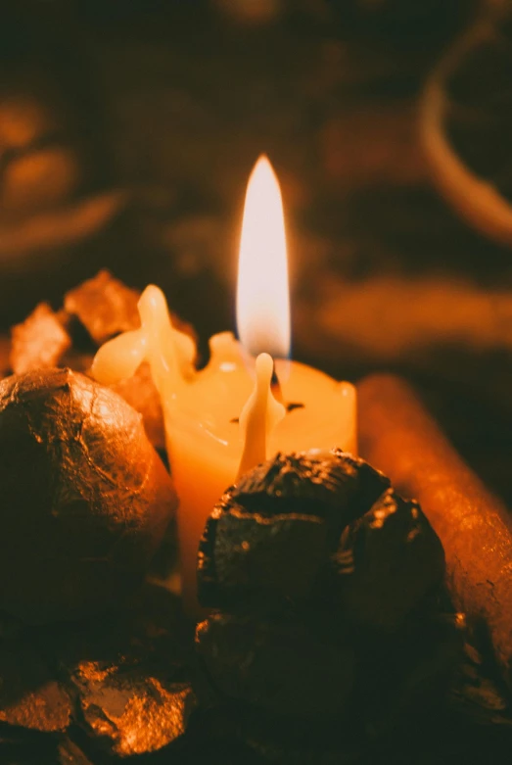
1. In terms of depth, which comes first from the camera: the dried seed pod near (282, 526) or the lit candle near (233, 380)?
the dried seed pod
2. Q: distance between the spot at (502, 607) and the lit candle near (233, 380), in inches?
2.4 in
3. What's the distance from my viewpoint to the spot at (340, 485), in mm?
159 mm
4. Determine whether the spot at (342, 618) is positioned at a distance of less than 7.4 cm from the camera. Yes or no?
no
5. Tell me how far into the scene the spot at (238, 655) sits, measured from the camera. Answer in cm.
15.6 cm
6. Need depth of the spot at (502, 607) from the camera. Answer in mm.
174 mm
